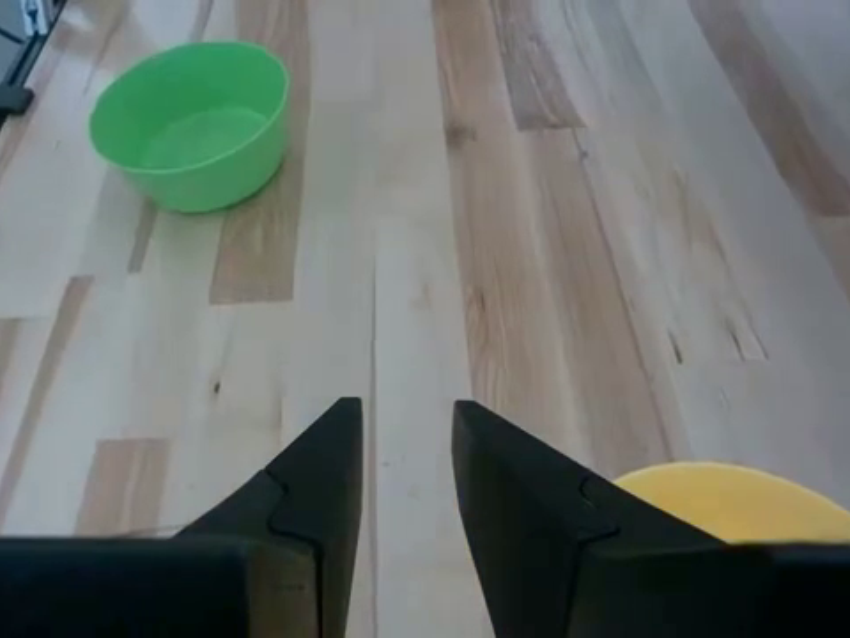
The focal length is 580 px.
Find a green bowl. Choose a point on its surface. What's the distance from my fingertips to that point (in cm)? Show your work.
Where the fingertips would meet: pixel (410, 422), depth ≈ 10.9 cm
Green bowl: pixel (192, 114), depth ≈ 38.6 cm
Ahead = object depth - fingertip depth = 38.6 - 10.9 = 27.7 cm
Right of the fingertips ≈ -12.0 cm
Down from the fingertips ≈ -16.1 cm
Distance = √(ahead² + right² + down²) = √(27.7² + (-12.0)² + (-16.1)²) = 34.2 cm
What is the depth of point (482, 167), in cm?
33.7
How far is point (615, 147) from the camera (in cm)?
33.2
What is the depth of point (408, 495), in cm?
24.0
